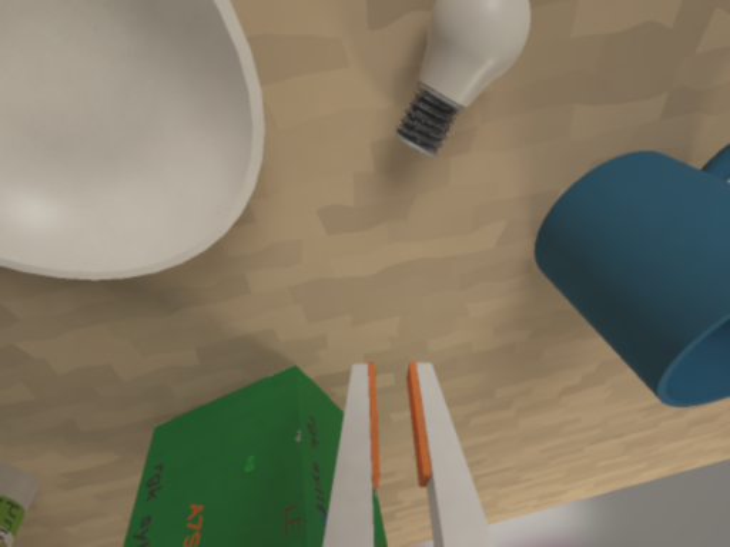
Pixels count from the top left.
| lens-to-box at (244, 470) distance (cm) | 16.4 |
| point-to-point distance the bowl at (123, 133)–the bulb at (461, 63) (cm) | 10.0 |
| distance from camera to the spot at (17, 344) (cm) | 15.4 |
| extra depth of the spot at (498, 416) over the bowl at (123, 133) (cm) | 17.5 |
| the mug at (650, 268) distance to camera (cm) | 12.2 |
